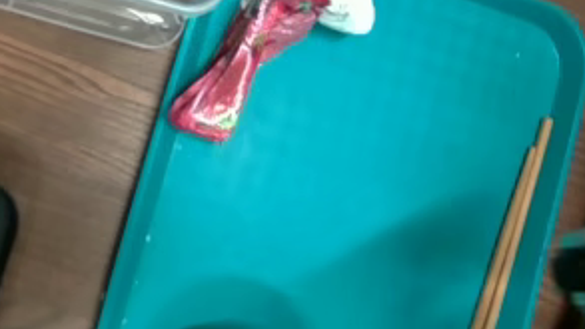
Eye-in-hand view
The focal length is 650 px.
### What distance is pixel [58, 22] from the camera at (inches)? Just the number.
16.5

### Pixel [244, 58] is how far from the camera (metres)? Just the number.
0.421

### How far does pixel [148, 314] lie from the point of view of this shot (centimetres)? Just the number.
43.9

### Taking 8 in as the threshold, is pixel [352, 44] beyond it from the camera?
yep

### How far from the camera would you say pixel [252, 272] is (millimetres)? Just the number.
461

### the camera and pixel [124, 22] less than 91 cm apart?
yep

